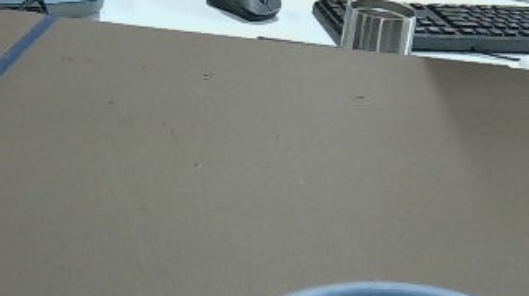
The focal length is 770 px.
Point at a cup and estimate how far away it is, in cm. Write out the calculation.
Position in the image: (380, 24)
Opposite edges: (344, 21), (413, 30)
Span in pixels = sqrt((413 - 344)^2 + (30 - 21)^2) = 70 px
Real span ≈ 5.5 cm
Distance = focal length * real span / span in pixels = 770 * 5.5 / 70 = 60.5 cm
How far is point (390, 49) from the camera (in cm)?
60.3
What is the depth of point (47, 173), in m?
0.371
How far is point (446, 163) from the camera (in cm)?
43.0
